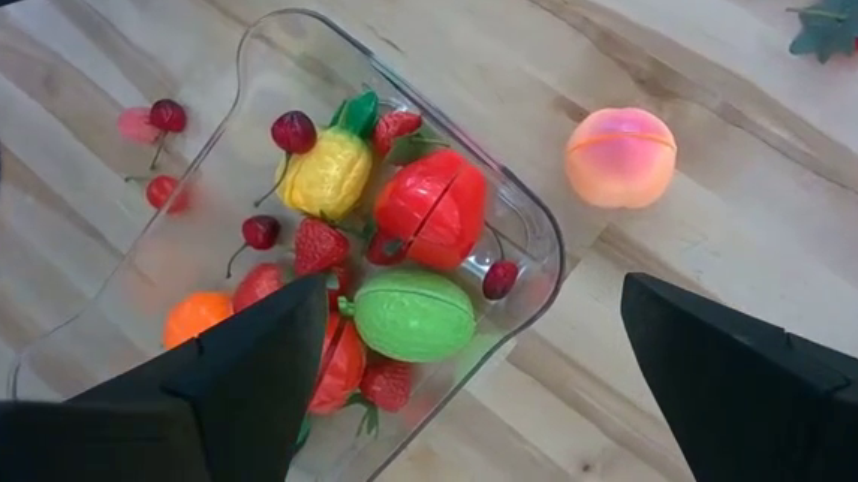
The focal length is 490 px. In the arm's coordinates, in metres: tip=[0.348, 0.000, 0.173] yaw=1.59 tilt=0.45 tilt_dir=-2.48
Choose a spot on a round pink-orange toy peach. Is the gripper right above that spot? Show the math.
Round pink-orange toy peach: pixel (622, 150)
Spot straight below the gripper: (547, 242)
Gap right in the image ≈ 0.037 m
Gap up in the image ≈ 0.047 m
Image right, in the arm's axes = (cos(yaw), sin(yaw)) = (cos(1.59), sin(1.59)) = (-0.019, 1.000)
Image up, in the arm's axes = (-sin(yaw), cos(yaw)) = (-1.000, -0.019)
Move = gap right × image right + gap up × image up = 0.037 × (-0.019, 1.000) + 0.047 × (-1.000, -0.019) = (-0.048, 0.036) m
Target = tip + move = (0.348, 0.000) + (-0.048, 0.036) = (0.300, 0.036) m
Distance to move = √((-0.048)² + 0.036²) = 0.060 m
Lined up (within 0.02 m)? 0.060 ≥ 0.02, so no
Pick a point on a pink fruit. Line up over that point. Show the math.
Pink fruit: pixel (137, 129)
Spot straight below the gripper: (547, 242)
Gap right in the image ≈ -0.271 m
Gap up in the image ≈ 0.073 m
Image right, in the arm's axes = (cos(yaw), sin(yaw)) = (cos(1.59), sin(1.59)) = (-0.019, 1.000)
Image up, in the arm's axes = (-sin(yaw), cos(yaw)) = (-1.000, -0.019)
Move = gap right × image right + gap up × image up = -0.271 × (-0.019, 1.000) + 0.073 × (-1.000, -0.019) = (-0.068, -0.272) m
Target = tip + move = (0.348, 0.000) + (-0.068, -0.272) = (0.280, -0.272) m
Distance to move = √((-0.068)² + (-0.272)²) = 0.280 m
Lined up already (within 0.02 m)? 0.280 ≥ 0.02, so no
